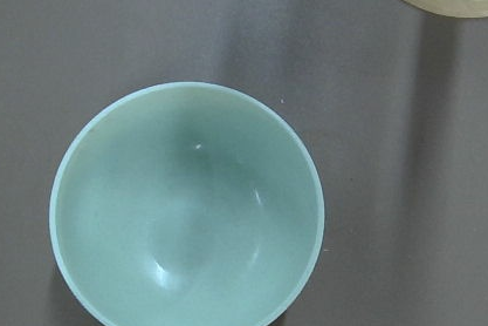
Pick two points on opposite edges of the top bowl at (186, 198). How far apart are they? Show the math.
Real size ≈ 13.5 cm
Opposite edges: (49, 216), (323, 216)
Size in pixels = 323 − 49 = 274 px
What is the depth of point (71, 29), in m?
0.34
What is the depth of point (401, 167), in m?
0.33
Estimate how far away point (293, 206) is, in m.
0.29
